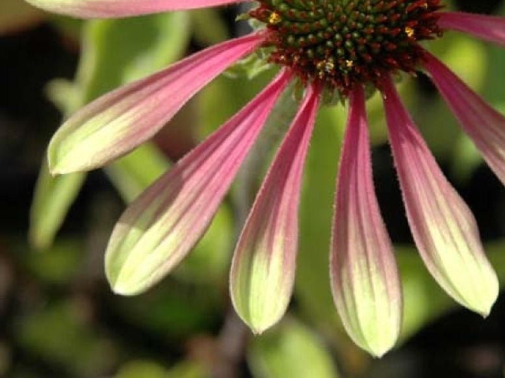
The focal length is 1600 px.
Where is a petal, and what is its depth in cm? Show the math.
Location: (362, 247)
Edges: (352, 93), (374, 354)
Span in pixels = √((374 − 352)² + (354 − 93)²) = 262 px
Actual span ≈ 3.9 cm
Depth = focal length × actual span ÷ span in pixels = 1600 × 3.9 ÷ 262 = 23.8 cm
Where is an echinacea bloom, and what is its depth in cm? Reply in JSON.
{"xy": [327, 53], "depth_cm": 24.2}
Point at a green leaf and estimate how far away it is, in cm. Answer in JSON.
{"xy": [501, 258], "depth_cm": 31.0}
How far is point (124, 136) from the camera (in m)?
0.232
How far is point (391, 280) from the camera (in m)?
0.234
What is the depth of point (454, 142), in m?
0.344
